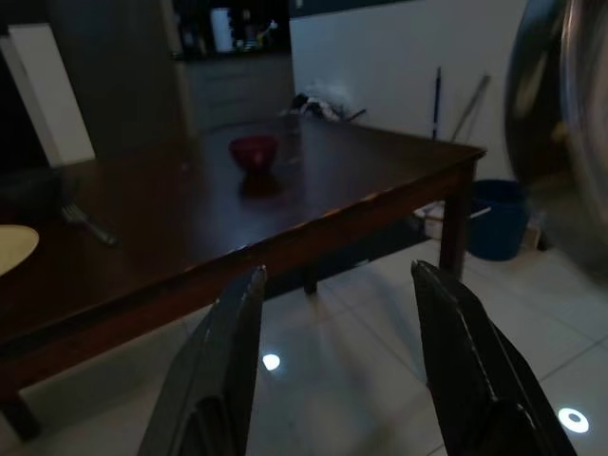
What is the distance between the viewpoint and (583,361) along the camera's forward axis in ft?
3.424

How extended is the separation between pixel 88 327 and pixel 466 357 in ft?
1.373

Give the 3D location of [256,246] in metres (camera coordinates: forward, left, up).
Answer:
(0.480, 0.062, -0.027)

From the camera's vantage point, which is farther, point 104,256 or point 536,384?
point 104,256

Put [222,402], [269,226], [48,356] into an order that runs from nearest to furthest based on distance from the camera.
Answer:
[222,402] → [48,356] → [269,226]

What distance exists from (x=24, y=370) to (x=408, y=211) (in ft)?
1.785

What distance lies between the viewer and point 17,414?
3.007 feet

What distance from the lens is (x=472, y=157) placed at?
0.714 meters

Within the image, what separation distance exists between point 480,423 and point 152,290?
40.6 cm

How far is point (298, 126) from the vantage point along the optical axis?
105.4 cm

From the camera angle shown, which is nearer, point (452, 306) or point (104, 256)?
point (452, 306)

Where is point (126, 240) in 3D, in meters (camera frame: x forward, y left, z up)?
(0.509, 0.239, -0.021)

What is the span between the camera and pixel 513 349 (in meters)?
0.075

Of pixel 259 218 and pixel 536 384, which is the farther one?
pixel 259 218

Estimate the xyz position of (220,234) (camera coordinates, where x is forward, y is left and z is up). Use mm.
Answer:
(507, 114, -12)

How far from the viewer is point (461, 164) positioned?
698 millimetres

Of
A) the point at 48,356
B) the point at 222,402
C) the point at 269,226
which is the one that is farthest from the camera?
the point at 269,226

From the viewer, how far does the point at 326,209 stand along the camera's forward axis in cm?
55.0

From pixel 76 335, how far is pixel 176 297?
0.342 feet

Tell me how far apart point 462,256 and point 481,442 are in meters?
0.811

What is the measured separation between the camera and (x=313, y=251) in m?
0.540

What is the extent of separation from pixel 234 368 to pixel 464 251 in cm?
82.2

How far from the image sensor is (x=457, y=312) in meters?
0.083
